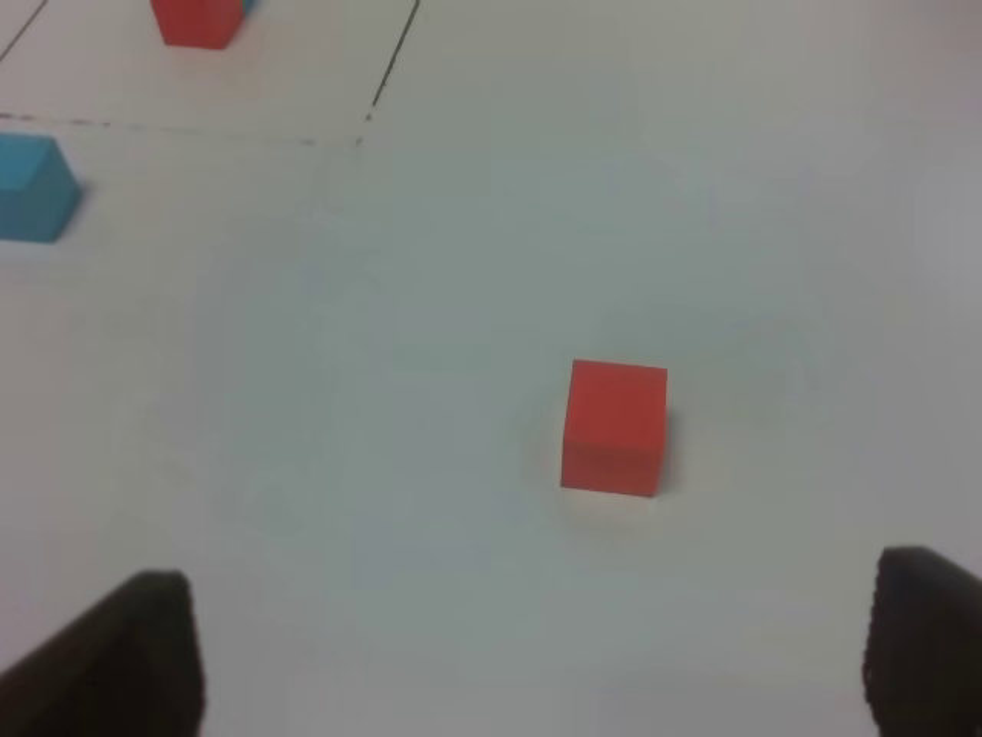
### The gripper tips — how far from the red cube?
A. 15 cm
B. 9 cm
C. 5 cm
D. 26 cm
D. 26 cm

